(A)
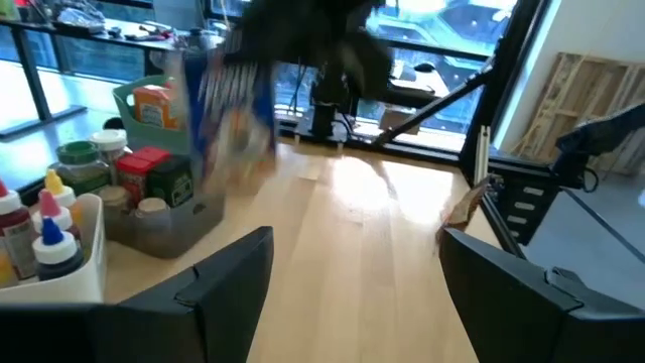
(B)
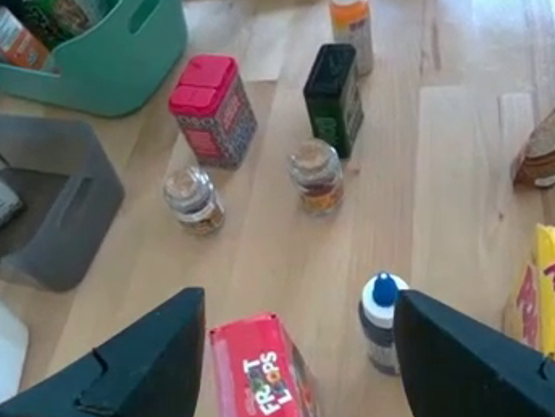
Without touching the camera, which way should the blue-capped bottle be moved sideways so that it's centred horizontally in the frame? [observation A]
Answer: Right
